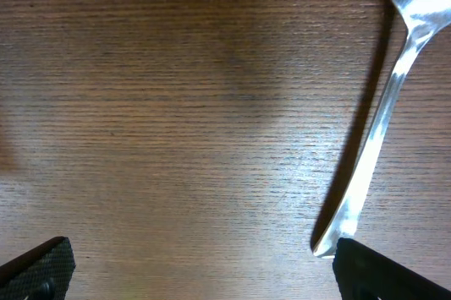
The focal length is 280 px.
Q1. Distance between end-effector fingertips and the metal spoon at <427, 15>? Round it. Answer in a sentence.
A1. The gap between the jaw tips and the metal spoon at <427, 15> is about 12 centimeters.

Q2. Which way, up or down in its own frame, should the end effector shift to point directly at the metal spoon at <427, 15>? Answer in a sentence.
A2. To aim directly at the metal spoon at <427, 15>, the end effector must shift, in its own frame, up.

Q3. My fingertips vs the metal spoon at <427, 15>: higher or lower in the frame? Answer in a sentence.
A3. In the frame, the fingertips appear lower than the metal spoon at <427, 15>.

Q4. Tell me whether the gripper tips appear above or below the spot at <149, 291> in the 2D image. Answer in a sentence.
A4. The gripper tips appear above the spot at <149, 291> in the 2D image.

